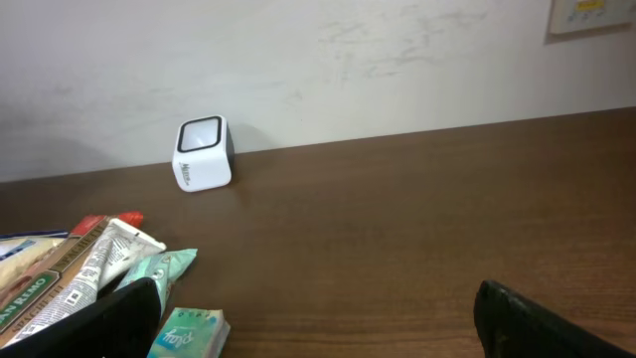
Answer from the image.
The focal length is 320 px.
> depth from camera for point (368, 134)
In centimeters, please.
63
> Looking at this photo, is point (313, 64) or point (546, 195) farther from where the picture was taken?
point (313, 64)
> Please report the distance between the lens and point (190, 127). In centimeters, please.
58
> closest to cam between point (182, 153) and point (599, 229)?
point (599, 229)
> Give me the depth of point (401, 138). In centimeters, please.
60
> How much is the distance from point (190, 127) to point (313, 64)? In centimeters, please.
25
